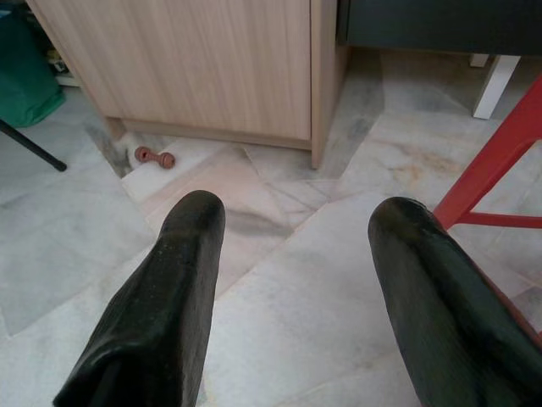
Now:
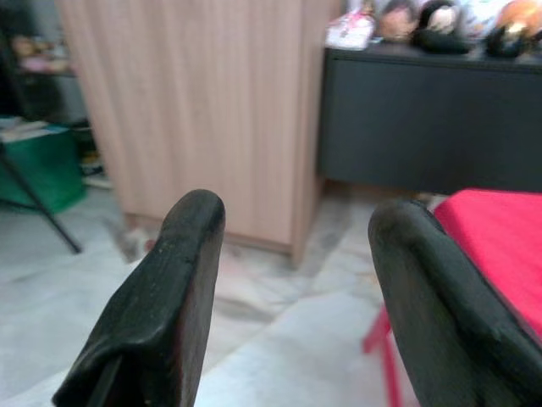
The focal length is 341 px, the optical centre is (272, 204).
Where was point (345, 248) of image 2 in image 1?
[378, 138]
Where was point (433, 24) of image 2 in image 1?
out of view
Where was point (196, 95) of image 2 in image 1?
out of view
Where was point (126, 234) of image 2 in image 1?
[114, 143]
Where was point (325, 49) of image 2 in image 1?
out of view
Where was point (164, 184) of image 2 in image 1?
[140, 76]
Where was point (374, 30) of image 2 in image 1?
out of view
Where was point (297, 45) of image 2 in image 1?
out of view
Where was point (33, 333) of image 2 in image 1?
[30, 264]
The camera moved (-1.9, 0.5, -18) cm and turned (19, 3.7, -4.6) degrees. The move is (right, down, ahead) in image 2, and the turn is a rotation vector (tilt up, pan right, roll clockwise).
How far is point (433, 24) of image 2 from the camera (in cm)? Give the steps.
In image 1: out of view, so can't triangulate
Depth ≈ 94.5 cm
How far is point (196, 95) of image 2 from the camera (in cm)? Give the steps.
In image 1: out of view, so can't triangulate
Depth ≈ 75.9 cm
